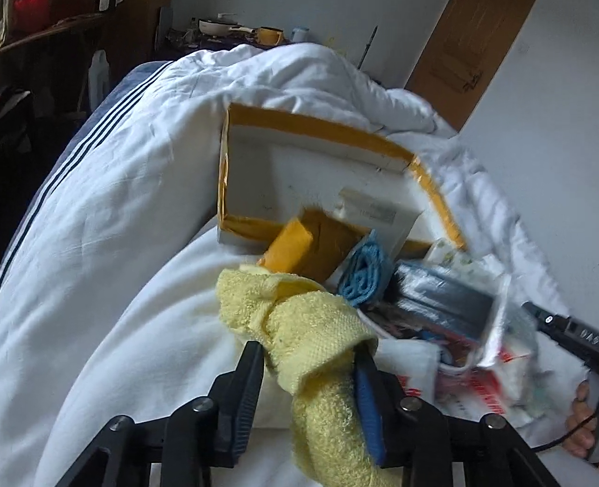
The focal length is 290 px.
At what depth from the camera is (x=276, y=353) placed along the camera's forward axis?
107mm

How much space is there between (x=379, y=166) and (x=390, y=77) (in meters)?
2.827

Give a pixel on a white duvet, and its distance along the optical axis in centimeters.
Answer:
(121, 192), 23.5 centimeters

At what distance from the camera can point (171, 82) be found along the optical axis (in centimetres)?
61.3

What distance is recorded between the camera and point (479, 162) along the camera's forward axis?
3.182ft

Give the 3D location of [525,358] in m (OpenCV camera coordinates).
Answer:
(0.165, 0.079, 0.149)

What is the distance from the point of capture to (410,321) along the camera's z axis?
19.2cm

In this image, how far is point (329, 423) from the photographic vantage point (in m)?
0.084

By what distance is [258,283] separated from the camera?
0.404ft

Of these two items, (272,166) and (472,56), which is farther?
(472,56)

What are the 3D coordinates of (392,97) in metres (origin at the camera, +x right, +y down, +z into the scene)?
(0.303, -0.492, 0.835)

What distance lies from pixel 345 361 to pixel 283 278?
0.044 metres

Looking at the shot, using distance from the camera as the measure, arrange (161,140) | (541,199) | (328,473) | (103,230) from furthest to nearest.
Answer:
(541,199)
(161,140)
(103,230)
(328,473)

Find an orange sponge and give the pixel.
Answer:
(291, 244)

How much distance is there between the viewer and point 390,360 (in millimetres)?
143

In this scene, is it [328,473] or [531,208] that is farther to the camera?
[531,208]

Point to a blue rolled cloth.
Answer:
(364, 272)

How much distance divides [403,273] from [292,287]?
117 mm

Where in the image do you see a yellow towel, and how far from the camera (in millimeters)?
(308, 333), 104 millimeters

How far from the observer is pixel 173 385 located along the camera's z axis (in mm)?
124

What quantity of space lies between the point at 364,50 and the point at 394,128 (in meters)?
2.010
